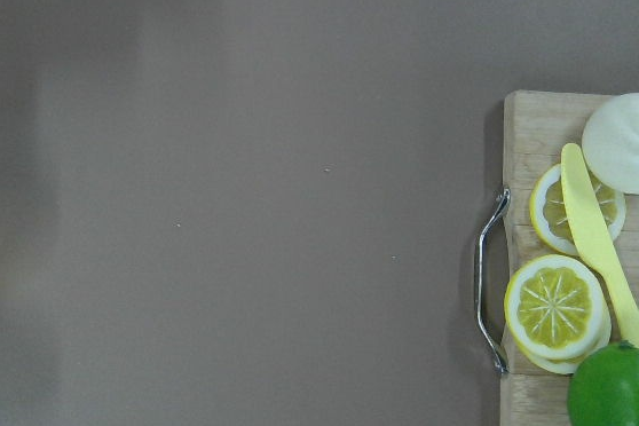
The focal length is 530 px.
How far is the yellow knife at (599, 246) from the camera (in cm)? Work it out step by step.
Real size ≈ 2.2 cm
Edges: (578, 254), (612, 242)
Size in the image = √((612 − 578)² + (254 − 242)²) = 36 px
Depth = focal length × real size ÷ size in the image = 530 × 2.2 ÷ 36 = 32.4 cm
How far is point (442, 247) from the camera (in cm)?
33.8
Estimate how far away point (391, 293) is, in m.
0.335
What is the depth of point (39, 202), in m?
0.336
